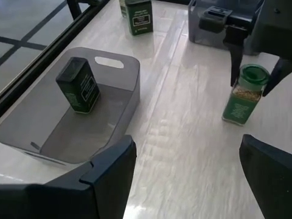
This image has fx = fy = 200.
how far in front of the tool tip is the round oregano jar at (240, 100), along the approach
Reply in plain English.

Around 0.215 m to go.

left or right of the jaws: the black box at (80, 85)
Reply in plain English.

I'd say left.

Range to the black box at (80, 85)? Reply in plain English.

Approximately 0.348 m.

Is the closest approach of the TCP's axis to the round oregano jar at (240, 100) within 0.05 m? Reply YES or NO.

NO

